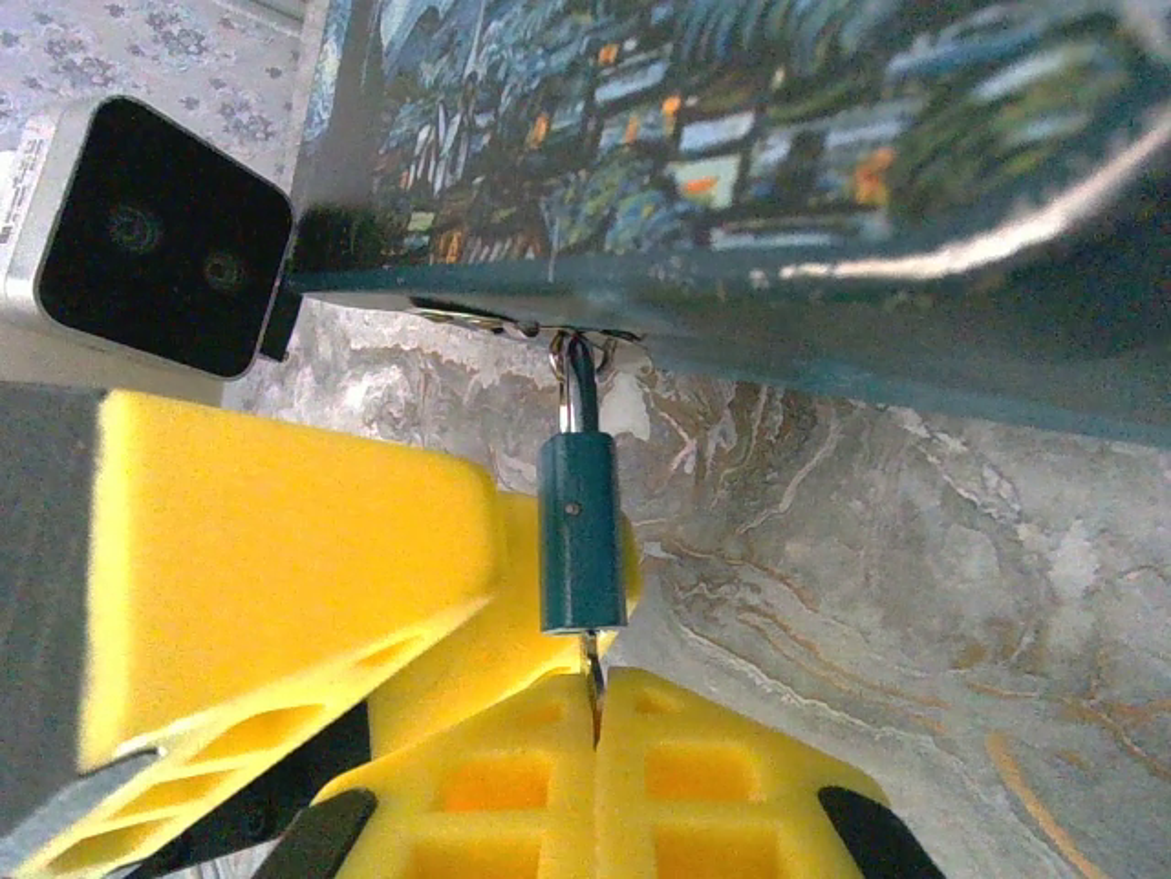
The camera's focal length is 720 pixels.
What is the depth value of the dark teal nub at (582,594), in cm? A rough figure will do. 8 cm
